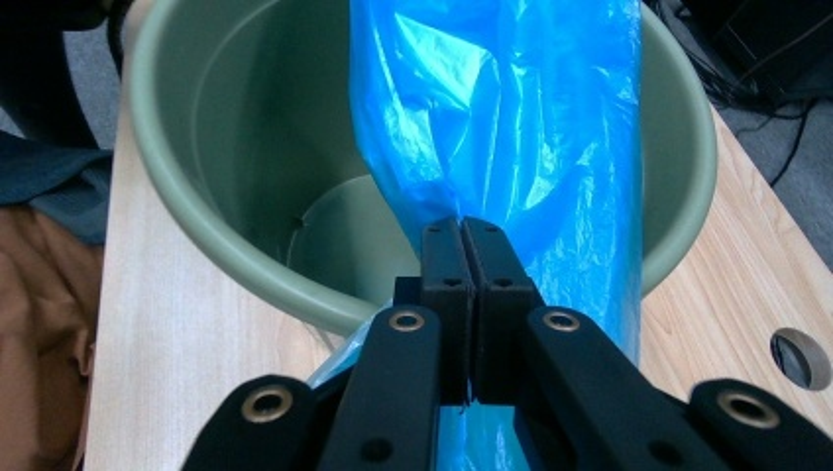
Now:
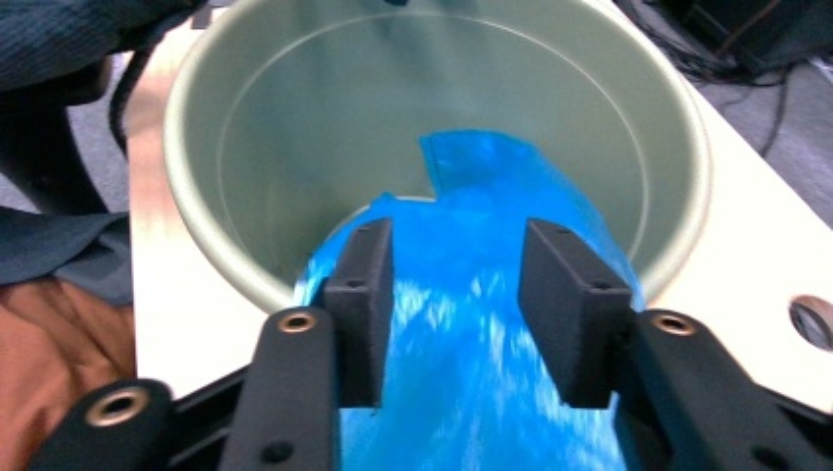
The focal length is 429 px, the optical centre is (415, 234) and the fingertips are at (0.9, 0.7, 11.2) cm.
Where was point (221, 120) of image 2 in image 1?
[196, 76]
